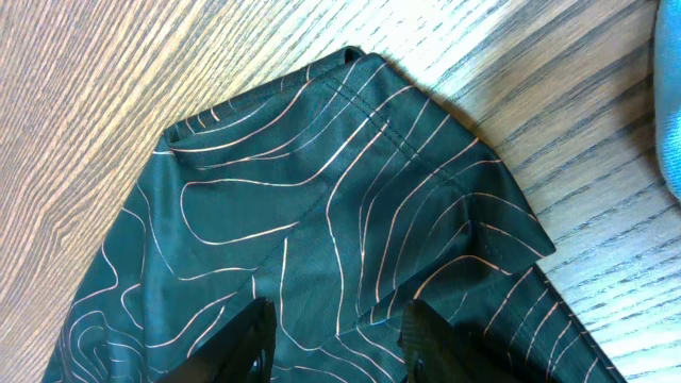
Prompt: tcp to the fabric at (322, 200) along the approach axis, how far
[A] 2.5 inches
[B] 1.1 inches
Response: [A]

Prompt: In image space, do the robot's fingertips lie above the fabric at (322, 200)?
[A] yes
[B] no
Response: [B]

